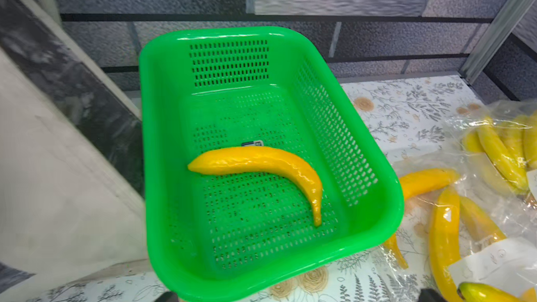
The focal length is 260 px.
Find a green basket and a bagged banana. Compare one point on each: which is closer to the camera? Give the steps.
Green basket: at (234, 86), depth ≈ 47.1 cm
Bagged banana: at (531, 164), depth ≈ 40.2 cm
Depths: 40.2 < 47.1
Closer: bagged banana
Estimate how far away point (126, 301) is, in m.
0.279
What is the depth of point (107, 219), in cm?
23.7
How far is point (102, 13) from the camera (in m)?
0.370
